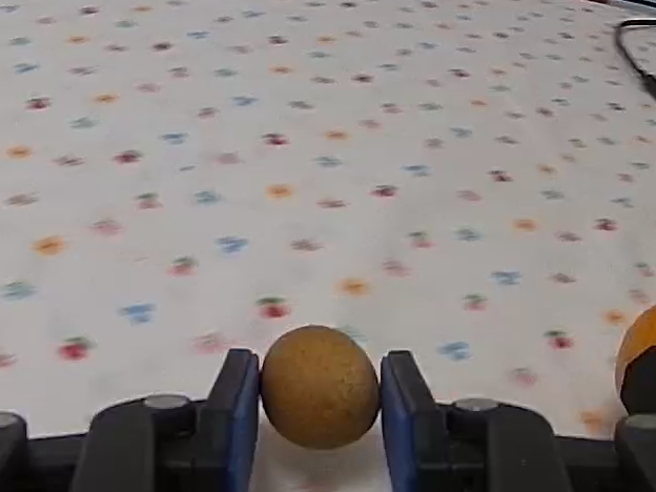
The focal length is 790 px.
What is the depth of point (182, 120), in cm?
28.1
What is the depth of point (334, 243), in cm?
24.3
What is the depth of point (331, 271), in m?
0.23
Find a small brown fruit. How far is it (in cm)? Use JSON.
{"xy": [320, 387], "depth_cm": 14.7}
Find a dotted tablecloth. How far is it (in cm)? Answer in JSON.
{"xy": [123, 156], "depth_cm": 25.6}
